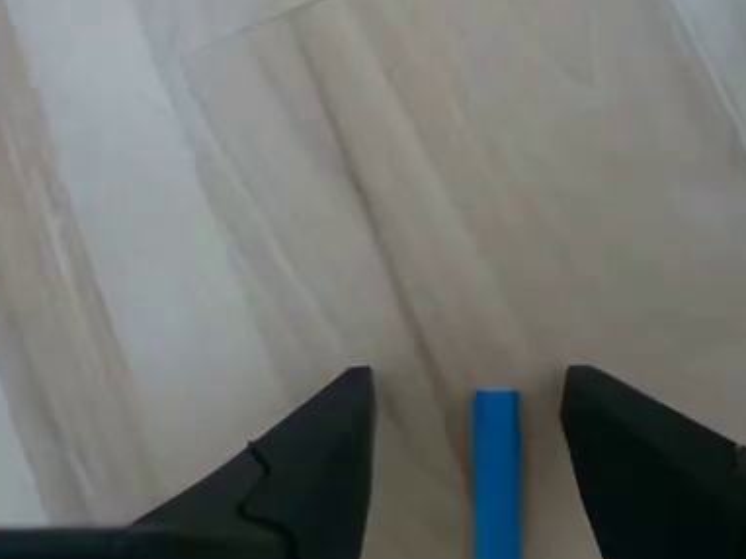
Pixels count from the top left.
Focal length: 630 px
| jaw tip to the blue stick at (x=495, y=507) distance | 1.8 cm |
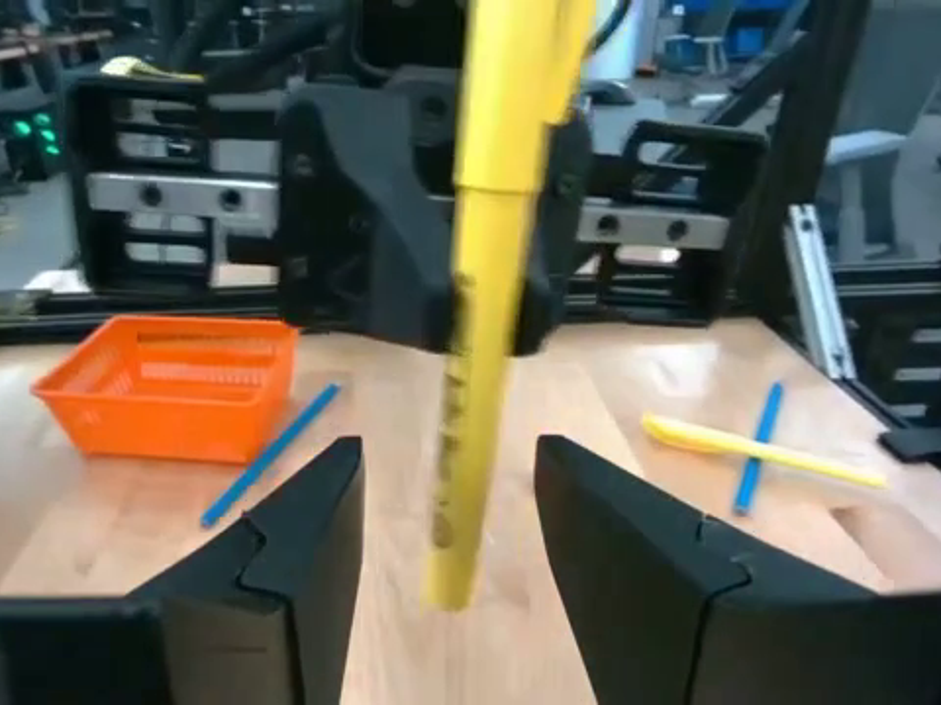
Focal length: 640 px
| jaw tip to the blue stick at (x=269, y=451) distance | 34.1 cm |
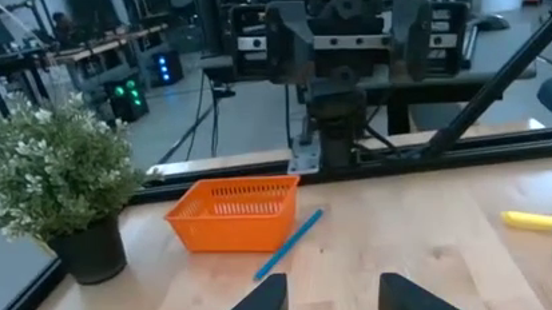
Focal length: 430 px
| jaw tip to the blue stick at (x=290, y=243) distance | 43.3 cm |
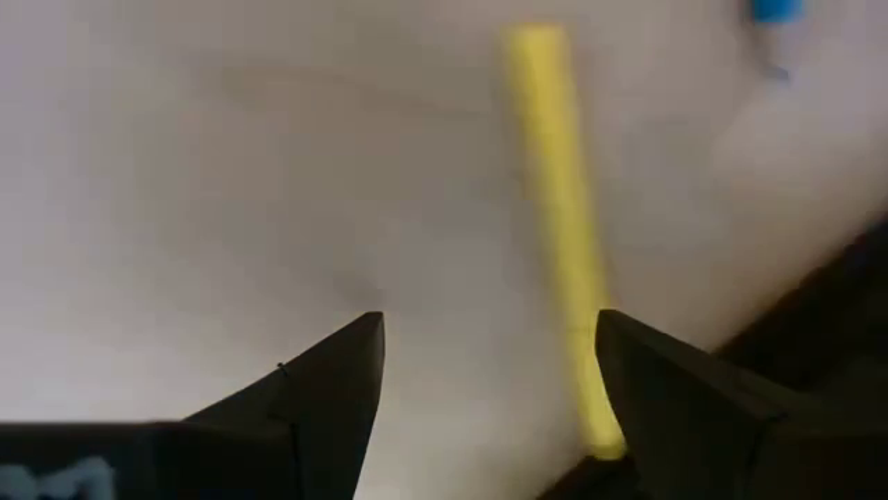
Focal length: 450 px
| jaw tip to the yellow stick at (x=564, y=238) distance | 3.0 cm |
